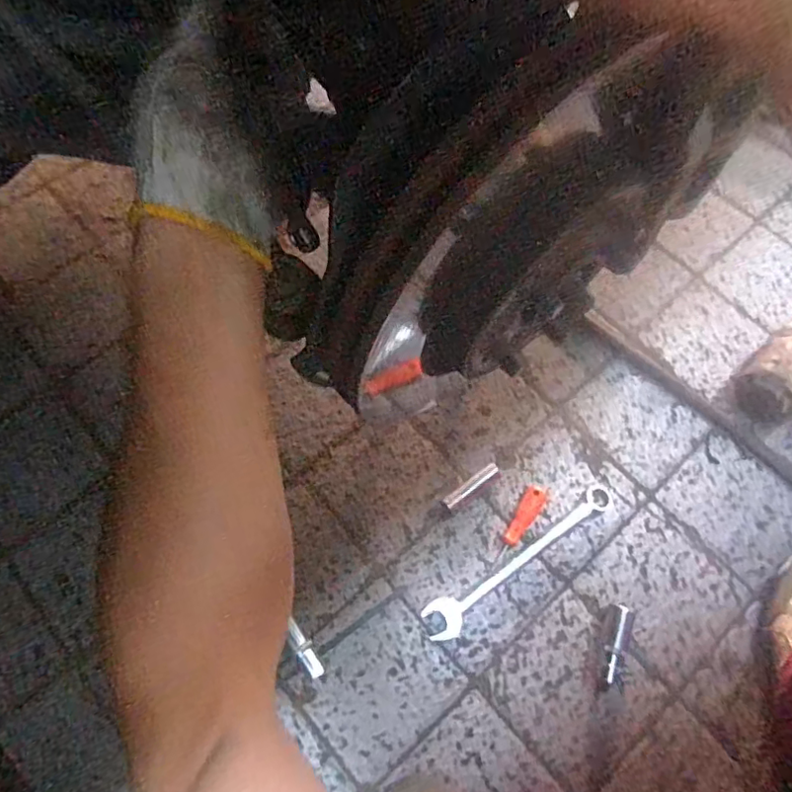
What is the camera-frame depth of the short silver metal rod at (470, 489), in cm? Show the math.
Edges: (445, 507), (496, 464)
Physical size parallel to the image plane ~ 8.1 cm
Size in pixels = sqrt((496 - 445)**2 + (507 - 464)**2) = 67 px
Focal length ~ 580 px
Depth = focal length * physical size / size in pixels = 580 * 8.1 / 67 = 70.1 cm
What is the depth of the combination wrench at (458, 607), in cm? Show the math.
Edges: (427, 636), (612, 502)
Physical size parallel to the image plane ~ 26.6 cm
Size in pixels = sqrt((612 - 427)**2 + (636 - 502)**2) = 228 px
Depth = focal length * physical size / size in pixels = 580 * 26.6 / 228 = 67.7 cm
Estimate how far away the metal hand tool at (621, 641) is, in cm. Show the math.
Edges: (626, 605), (608, 688)
Physical size parallel to the image plane ~ 9.2 cm
Size in pixels = sqrt((626 - 608)**2 + (688 - 605)**2) = 85 px
Depth = focal length * physical size / size in pixels = 580 * 9.2 / 85 = 62.8 cm
